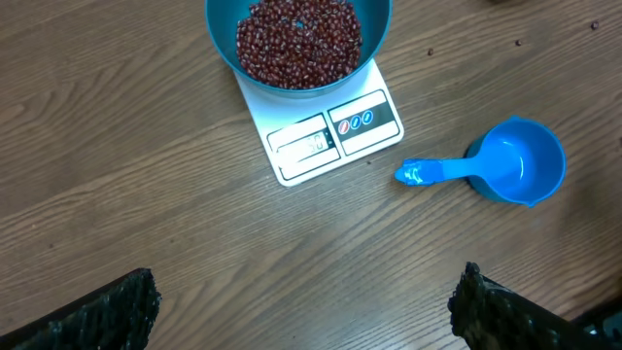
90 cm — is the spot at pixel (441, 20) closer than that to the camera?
Yes.
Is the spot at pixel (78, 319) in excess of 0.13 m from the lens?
No.
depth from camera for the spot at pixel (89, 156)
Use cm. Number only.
36.8
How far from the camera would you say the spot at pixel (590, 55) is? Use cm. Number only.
38.4
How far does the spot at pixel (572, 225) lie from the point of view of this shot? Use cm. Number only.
35.9
